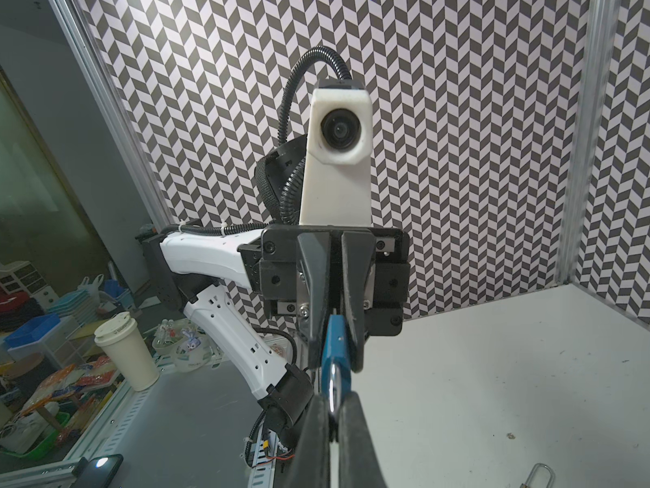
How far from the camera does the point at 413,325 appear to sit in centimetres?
71.8

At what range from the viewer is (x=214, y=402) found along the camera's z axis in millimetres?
624

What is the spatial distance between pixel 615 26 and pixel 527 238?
0.434 meters

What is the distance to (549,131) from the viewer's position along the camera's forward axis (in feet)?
2.125

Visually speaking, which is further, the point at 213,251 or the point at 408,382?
the point at 408,382

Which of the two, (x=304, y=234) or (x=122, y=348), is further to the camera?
(x=122, y=348)

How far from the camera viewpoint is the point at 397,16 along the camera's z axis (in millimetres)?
552

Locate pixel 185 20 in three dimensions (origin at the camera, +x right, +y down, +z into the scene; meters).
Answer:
(-0.262, -0.393, 0.534)

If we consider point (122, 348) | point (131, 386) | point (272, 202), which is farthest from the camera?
point (131, 386)

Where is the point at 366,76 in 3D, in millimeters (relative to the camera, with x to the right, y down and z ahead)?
(88, -325, 583)

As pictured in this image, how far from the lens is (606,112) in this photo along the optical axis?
58.7 centimetres

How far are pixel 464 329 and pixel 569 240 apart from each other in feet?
1.211

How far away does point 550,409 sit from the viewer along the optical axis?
456 millimetres

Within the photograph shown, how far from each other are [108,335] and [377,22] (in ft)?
2.865

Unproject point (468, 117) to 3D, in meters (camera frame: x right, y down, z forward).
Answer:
(0.322, -0.266, 0.624)

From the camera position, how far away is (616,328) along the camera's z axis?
1.872 feet

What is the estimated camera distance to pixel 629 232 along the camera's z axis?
0.577 m

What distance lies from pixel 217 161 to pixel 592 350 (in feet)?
2.865

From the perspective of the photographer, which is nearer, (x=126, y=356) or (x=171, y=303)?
(x=171, y=303)

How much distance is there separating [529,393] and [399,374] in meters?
0.237

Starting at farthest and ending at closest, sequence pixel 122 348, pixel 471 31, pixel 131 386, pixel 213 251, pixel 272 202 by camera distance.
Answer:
pixel 131 386 > pixel 122 348 > pixel 471 31 > pixel 213 251 > pixel 272 202

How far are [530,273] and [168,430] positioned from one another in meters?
1.016

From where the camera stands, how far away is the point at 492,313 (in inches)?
27.26
